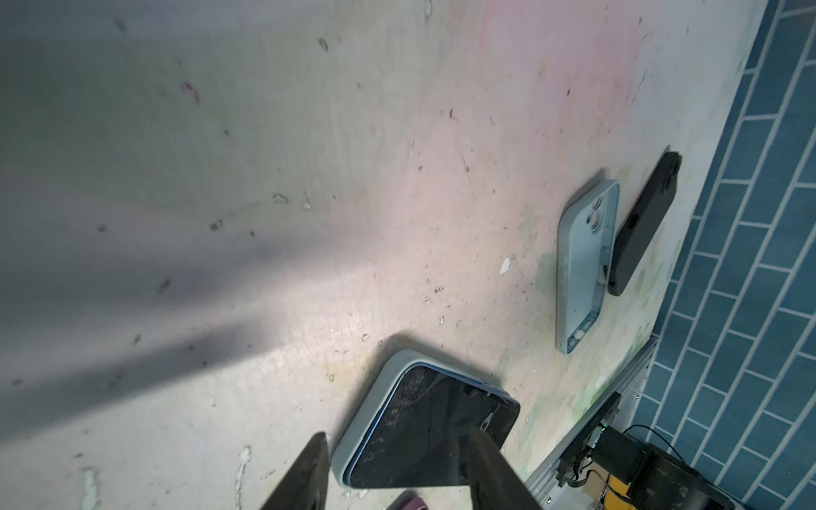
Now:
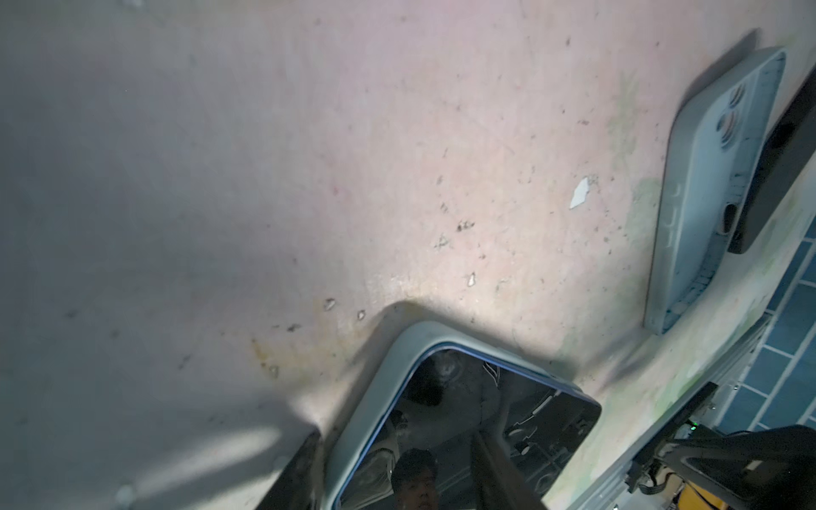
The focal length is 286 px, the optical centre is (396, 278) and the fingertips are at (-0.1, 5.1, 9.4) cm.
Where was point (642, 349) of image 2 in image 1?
[556, 365]
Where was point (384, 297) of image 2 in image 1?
[394, 332]
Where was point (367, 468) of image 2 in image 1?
[369, 448]
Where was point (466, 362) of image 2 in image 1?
[431, 374]
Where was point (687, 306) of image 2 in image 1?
[584, 333]
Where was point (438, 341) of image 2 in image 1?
[414, 361]
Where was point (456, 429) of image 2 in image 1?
[424, 421]
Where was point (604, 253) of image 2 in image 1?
[523, 300]
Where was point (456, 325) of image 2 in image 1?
[429, 350]
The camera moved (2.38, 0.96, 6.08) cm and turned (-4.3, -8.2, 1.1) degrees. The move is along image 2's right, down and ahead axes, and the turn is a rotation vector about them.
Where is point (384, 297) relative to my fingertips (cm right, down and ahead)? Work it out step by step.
Match in image 1: (394, 332)
Lens distortion: small
Corrected for the turn = (394, 332) rotated by (4.3, 8.2, -1.1) degrees = (436, 310)
Parallax in x = 436 - 384 = 52 px
Pixels from centre = 436 - 396 = 40 px
Depth = (focal length * move right - pixels from centre * move ahead) / parallax = (286 * 2.38 - 40 * 6.08) / 52 = (680.68 - 243.2) / 52 = 437.48 / 52 = 8.4 cm
Right of the camera = (x - centre x) * depth / focal length = (384 - 396) * 8.4 / 286 = -0.4 cm
Down from the camera = (y - centre y) * depth / focal length = (297 - 278) * 8.4 / 286 = 0.6 cm
Offset = (right, down, depth) - fingertips = (-0.4, 0.6, 8.4) - (-0.1, 5.1, 9.4) = (-0.3, -4.5, -1.0) cm
Between the fingers? no
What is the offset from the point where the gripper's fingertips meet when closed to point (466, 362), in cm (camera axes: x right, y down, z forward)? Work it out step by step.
Match in image 1: (431, 374)
Lens distortion: small, but non-square pixels can throw off triangulation
Estimated depth ≈ 10.1 cm
Right of the camera ≈ 2.4 cm
Down from the camera ≈ 2.8 cm
Offset = (right, down, depth) - fingertips = (2.4, 2.8, 10.1) - (-0.1, 5.1, 9.4) = (2.5, -2.3, 0.7) cm
Between the fingers? no
